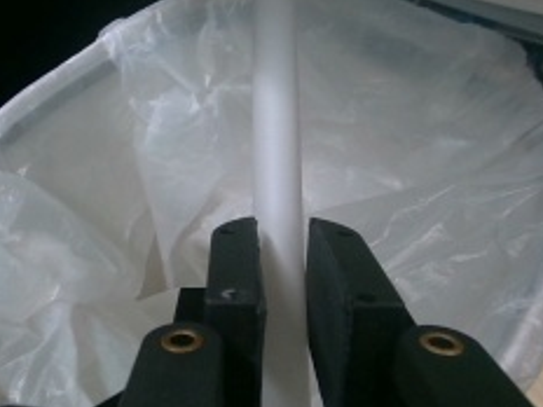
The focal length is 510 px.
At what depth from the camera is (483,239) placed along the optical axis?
6.53 inches

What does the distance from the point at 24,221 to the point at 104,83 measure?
0.070 m

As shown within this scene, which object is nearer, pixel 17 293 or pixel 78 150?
pixel 17 293

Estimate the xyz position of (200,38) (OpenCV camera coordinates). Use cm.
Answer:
(-3.1, -7.2, 22.2)

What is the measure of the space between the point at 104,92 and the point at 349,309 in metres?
0.173

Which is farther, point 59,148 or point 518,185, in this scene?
point 59,148

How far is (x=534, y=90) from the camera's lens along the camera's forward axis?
188 millimetres

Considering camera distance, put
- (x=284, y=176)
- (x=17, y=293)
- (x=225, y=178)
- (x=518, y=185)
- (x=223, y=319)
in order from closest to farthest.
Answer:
(x=223, y=319) → (x=284, y=176) → (x=17, y=293) → (x=518, y=185) → (x=225, y=178)

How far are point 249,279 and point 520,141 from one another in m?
0.139

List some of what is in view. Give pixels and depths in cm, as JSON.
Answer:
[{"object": "white strip", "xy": [275, 118], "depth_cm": 11.3}]

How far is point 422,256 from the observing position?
0.176 meters

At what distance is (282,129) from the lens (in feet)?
0.365

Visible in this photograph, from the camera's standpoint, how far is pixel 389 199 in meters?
0.193

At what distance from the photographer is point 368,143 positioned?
0.205 meters

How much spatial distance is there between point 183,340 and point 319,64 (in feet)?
0.560

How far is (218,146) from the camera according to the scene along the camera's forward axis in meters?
0.223

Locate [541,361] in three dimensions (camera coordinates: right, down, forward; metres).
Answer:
(0.070, 0.041, 0.135)

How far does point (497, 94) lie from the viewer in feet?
0.624
